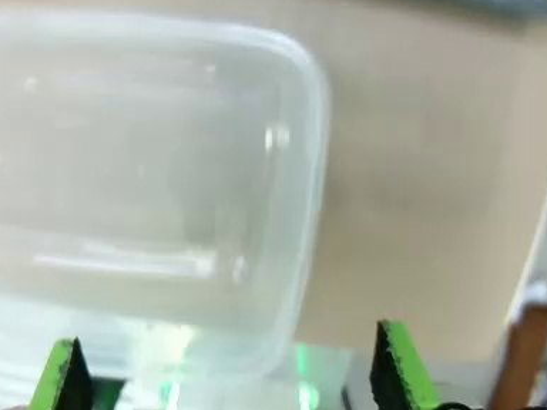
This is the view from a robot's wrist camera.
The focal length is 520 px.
> how far pixel column 94, row 66 from pixel column 178, row 76
Answer in millimeters.
59 mm.
> Of pixel column 482, row 323 and pixel column 544, row 36, which is a longer way from the camera?
Pixel column 482, row 323.
> What is the distance between the camera and pixel column 211, row 103? Answer in millimeters.
348 mm.
> At what distance from the camera does pixel column 349, row 131 appear? Answer in millimeters.
360 mm.
> What depth would a depth sensor at the camera report for pixel column 178, row 76? Answer in millimeters.
341 mm.
> Please tell me the depth of pixel column 94, row 66 as seen from the camera. Answer in millimeters.
334 mm.
